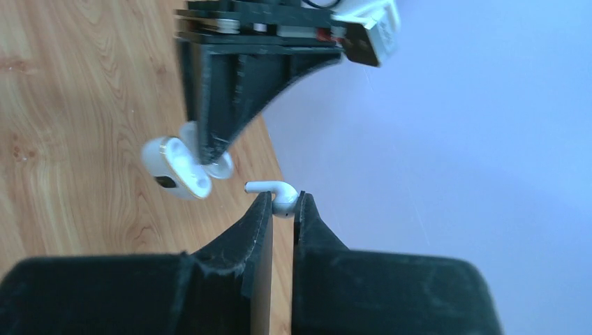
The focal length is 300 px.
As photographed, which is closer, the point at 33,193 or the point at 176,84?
the point at 33,193

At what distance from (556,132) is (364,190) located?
0.969ft

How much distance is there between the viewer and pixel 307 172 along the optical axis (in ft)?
2.02

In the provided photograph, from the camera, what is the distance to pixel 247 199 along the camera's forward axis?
519mm

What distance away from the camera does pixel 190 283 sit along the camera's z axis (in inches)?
1.45

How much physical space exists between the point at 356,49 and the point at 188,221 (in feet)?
0.99

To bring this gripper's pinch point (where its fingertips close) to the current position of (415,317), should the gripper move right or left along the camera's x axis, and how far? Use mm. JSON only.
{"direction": "right", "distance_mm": 18}

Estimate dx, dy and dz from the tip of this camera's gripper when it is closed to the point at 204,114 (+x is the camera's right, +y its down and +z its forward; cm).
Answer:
(-4.9, -5.0, 3.8)

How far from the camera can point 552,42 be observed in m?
0.42

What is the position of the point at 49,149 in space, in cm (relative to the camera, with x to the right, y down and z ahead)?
(-23.8, -1.6, 29.0)

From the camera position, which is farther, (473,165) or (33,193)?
(473,165)

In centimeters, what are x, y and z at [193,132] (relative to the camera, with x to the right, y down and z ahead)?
(-6.7, -2.3, 20.1)

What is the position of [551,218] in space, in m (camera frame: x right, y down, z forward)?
(0.378, 0.077, 0.432)

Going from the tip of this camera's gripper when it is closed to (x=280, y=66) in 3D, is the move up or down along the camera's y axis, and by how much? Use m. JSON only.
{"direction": "up", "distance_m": 0.084}

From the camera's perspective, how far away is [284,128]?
2.082 ft

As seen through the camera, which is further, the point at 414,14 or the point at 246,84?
the point at 414,14

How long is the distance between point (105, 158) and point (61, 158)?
43mm

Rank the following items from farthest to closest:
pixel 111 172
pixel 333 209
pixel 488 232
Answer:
pixel 333 209
pixel 488 232
pixel 111 172

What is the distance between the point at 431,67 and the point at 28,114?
539 mm

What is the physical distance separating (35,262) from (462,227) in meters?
0.56

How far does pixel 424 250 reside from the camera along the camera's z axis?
0.52 meters

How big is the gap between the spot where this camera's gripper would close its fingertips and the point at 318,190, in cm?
46.3

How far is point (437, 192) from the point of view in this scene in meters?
0.50

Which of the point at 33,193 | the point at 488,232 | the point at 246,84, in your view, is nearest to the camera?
the point at 246,84

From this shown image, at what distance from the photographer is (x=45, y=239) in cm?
26.4

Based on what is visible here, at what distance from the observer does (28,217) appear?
0.26 metres

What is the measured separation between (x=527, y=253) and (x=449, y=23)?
14.86 inches
